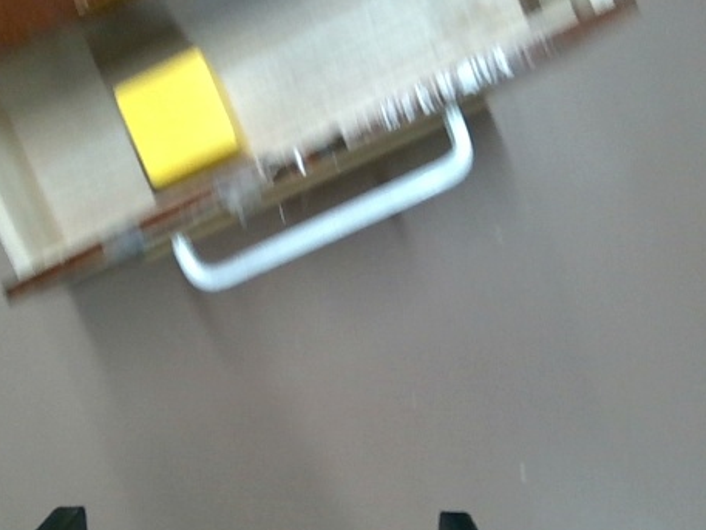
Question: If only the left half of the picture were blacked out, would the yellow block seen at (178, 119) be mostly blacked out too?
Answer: yes

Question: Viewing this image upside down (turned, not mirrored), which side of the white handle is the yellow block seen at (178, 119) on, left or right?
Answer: right

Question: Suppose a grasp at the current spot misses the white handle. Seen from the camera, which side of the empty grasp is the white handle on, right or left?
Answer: right

